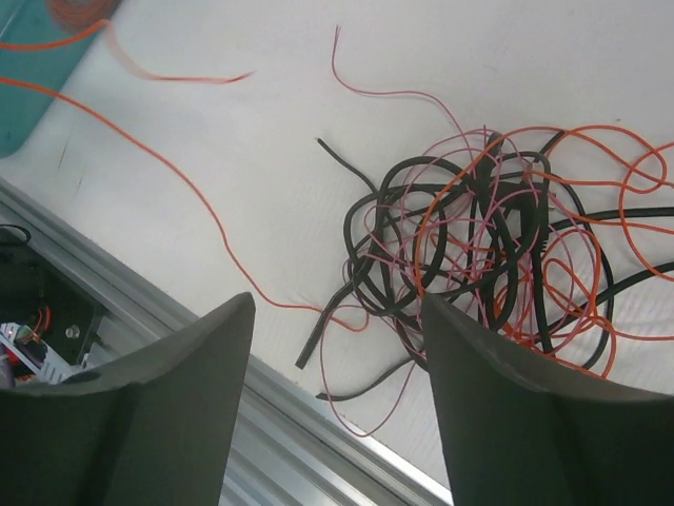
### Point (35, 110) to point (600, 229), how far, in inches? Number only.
21.4

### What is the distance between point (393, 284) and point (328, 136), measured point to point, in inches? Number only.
4.9

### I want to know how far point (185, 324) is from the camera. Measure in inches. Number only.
14.5

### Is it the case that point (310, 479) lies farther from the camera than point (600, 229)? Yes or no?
Yes

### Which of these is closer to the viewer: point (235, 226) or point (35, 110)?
point (235, 226)

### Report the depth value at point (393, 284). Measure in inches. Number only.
11.4

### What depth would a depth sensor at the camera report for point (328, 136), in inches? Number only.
12.5

